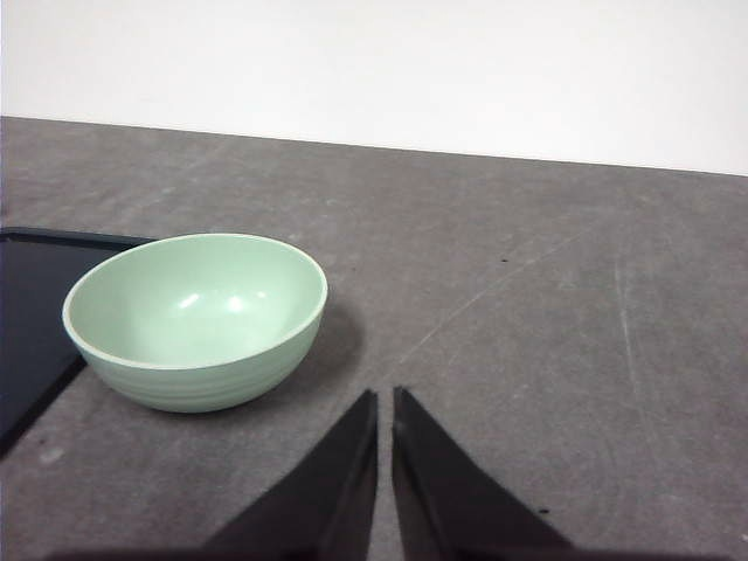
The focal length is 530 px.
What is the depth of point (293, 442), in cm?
27.6
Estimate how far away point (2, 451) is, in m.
0.258
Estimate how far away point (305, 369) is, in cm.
32.6
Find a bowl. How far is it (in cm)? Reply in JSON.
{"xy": [199, 321], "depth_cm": 35.6}
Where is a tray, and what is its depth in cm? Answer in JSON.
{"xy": [42, 262], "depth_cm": 41.0}
